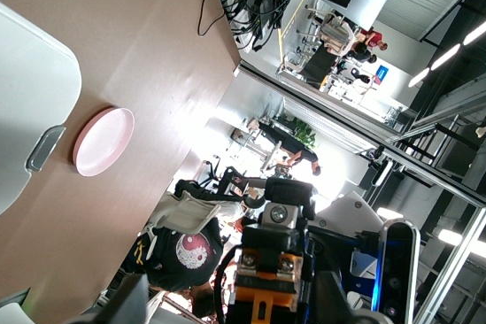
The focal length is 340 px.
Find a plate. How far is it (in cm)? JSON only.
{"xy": [102, 142], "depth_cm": 85.2}
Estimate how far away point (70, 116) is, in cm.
69.8
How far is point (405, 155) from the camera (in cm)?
150.5
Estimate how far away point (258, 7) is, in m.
1.263
